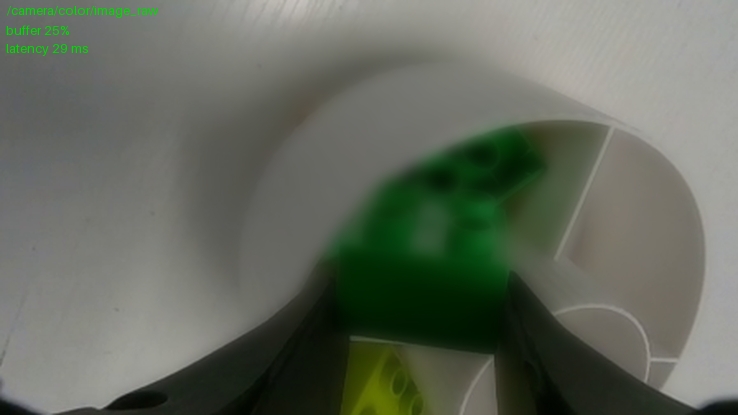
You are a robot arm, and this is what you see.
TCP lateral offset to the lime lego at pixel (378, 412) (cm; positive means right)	-1.4
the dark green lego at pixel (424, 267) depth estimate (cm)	12.0
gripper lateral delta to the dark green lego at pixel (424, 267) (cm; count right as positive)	0.2
